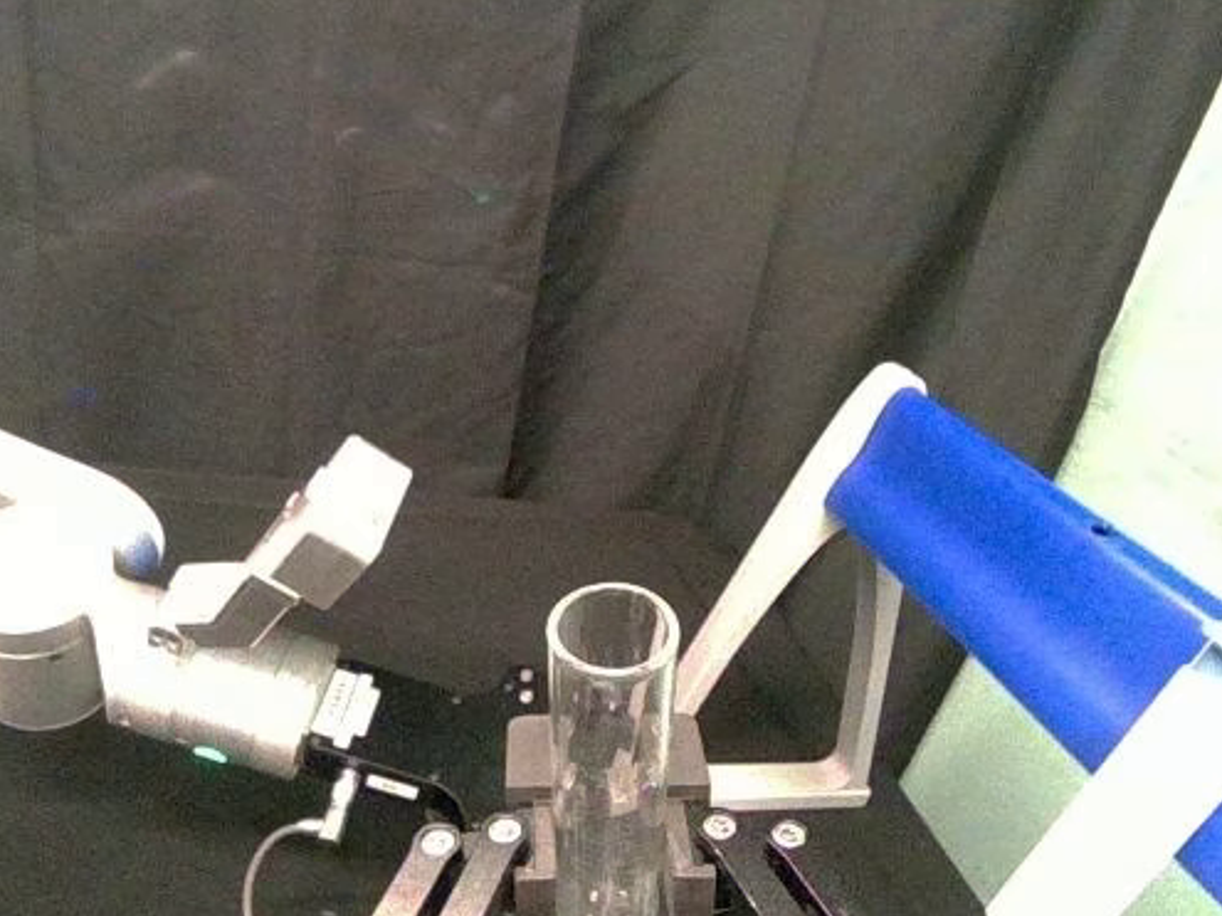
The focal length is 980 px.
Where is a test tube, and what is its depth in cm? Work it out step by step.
Pixel: (611, 630)
Opposite edges: (554, 764), (665, 764)
Size in pixels = 665 − 554 = 111 px
True size ≈ 1.8 cm
Distance = focal length × true size / size in pixels = 980 × 1.8 / 111 = 15.9 cm
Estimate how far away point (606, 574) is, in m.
0.79
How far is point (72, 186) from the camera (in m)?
0.70
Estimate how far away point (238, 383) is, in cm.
79.0
